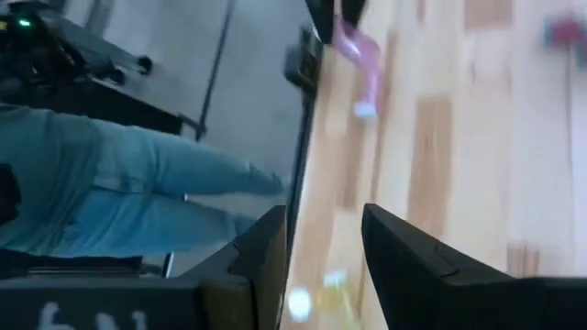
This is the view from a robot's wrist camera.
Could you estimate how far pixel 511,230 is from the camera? approx. 10.4 in
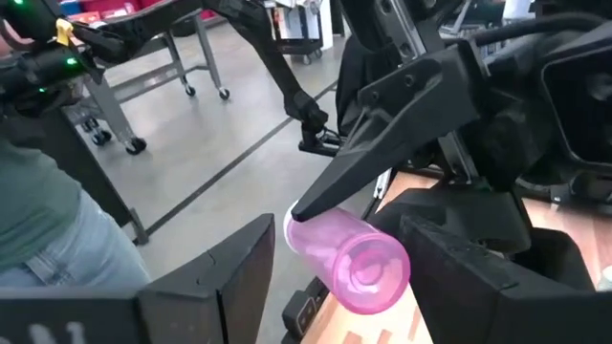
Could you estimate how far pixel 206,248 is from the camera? approx. 68.1 in
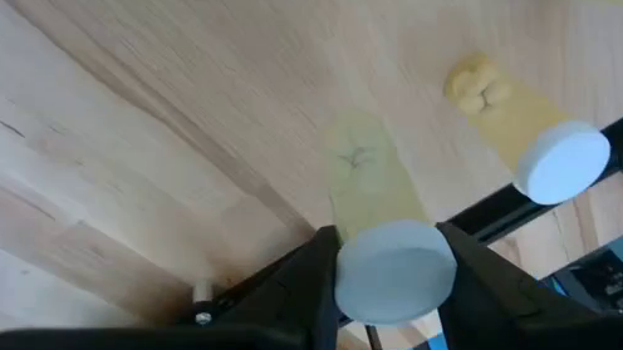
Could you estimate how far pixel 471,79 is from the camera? approx. 5.9 in
